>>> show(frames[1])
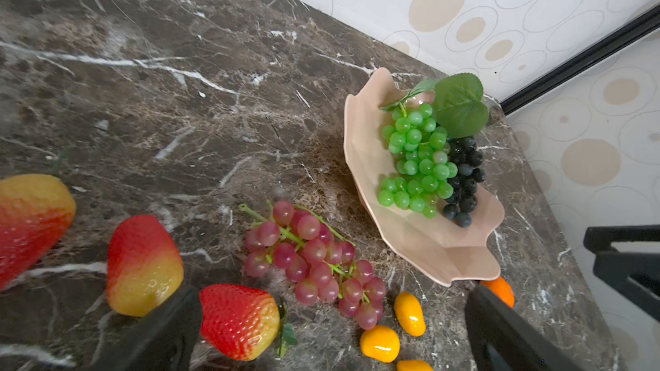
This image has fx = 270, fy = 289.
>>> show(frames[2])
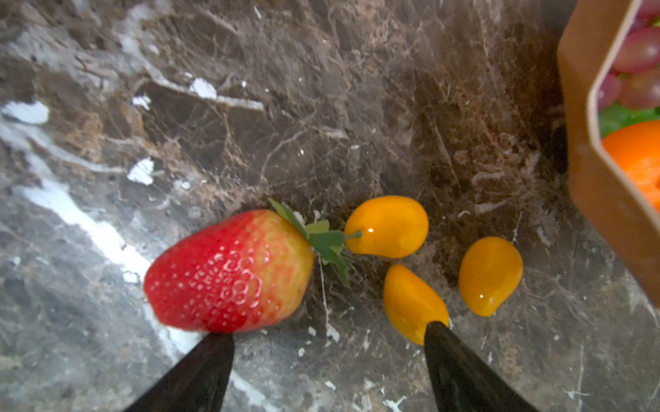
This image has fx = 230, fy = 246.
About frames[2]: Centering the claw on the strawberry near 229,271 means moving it 3.2 centimeters to the left and 3.5 centimeters up.
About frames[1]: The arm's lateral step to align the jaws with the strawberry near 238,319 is 6.0 centimeters to the left.
